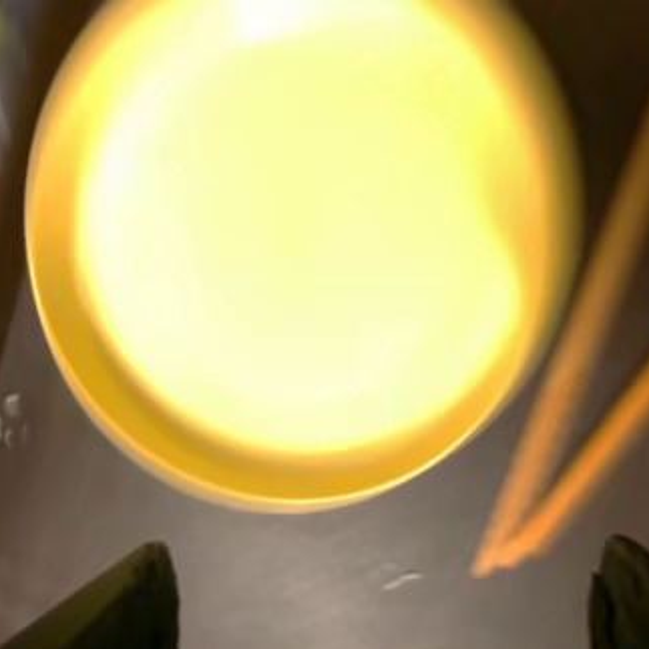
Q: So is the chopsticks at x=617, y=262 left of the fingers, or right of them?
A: Right
